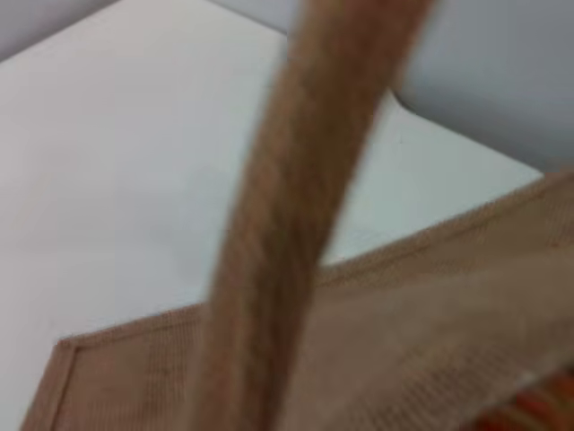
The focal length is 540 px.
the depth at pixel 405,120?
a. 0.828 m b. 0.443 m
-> b
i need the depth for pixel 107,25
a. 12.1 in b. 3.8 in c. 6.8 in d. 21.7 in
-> d
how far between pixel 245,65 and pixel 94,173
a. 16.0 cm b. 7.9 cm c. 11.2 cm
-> a
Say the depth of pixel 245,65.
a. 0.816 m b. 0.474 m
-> b
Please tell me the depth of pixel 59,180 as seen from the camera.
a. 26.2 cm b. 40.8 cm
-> b
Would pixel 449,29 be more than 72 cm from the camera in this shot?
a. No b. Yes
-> a
